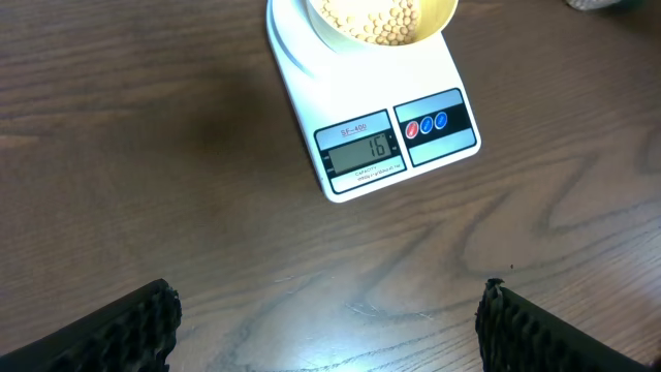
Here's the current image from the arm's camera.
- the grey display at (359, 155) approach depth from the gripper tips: 19 cm
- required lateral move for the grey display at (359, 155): Right
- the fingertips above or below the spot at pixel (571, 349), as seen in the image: Above
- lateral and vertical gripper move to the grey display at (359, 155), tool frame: Right by 2 cm and down by 3 cm
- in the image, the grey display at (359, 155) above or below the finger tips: Above
